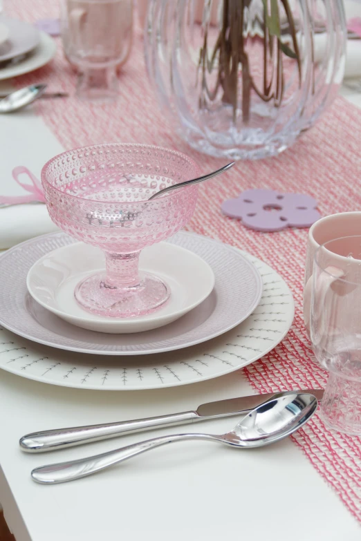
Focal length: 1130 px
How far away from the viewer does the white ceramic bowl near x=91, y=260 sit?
I'd estimate 92.2 centimetres.

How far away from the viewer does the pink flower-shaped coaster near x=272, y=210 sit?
I'd estimate 113.9 centimetres.

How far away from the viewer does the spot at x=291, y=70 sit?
I'd estimate 118.6 centimetres.

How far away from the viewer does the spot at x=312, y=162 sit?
I'd estimate 125.0 centimetres.

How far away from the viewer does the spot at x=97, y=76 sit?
I'd estimate 148.8 centimetres.

